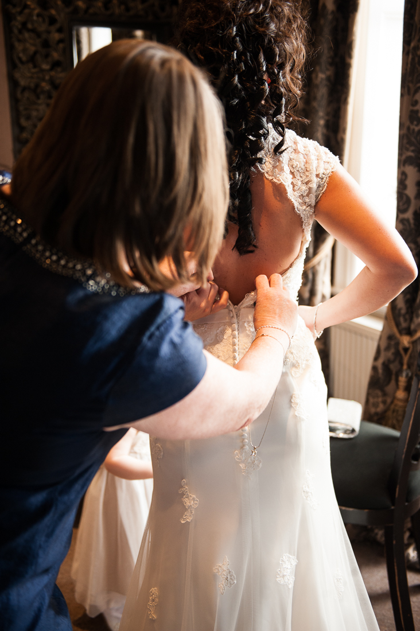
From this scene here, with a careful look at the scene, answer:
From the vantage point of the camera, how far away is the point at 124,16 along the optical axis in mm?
2953

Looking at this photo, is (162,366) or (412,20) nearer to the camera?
(162,366)

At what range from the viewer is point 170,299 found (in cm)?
66

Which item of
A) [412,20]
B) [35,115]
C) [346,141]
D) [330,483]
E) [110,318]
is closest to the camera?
[110,318]

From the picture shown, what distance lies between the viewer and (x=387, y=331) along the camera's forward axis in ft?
7.29

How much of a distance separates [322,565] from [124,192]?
103 cm

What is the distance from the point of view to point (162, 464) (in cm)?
116

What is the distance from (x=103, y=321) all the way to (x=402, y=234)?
70.8 inches

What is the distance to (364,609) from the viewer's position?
1.28 m

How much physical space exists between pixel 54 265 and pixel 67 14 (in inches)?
117

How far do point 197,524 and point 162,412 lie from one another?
1.94ft

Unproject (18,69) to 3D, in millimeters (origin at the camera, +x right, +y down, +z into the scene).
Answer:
(-1187, -1520, 2955)

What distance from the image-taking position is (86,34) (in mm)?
2951

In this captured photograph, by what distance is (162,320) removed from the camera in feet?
2.04

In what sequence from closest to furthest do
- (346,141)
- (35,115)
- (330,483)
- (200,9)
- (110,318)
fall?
1. (110,318)
2. (200,9)
3. (330,483)
4. (346,141)
5. (35,115)

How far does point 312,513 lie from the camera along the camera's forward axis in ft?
3.79

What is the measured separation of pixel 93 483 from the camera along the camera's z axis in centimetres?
179

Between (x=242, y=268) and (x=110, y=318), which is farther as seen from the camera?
(x=242, y=268)

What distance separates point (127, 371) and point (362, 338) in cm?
225

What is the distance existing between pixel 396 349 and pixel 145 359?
187 cm

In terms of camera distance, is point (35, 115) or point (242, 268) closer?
point (242, 268)

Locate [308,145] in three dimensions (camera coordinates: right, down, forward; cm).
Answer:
(23, -40, 112)

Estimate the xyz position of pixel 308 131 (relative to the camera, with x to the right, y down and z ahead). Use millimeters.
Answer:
(539, -1010, 2615)
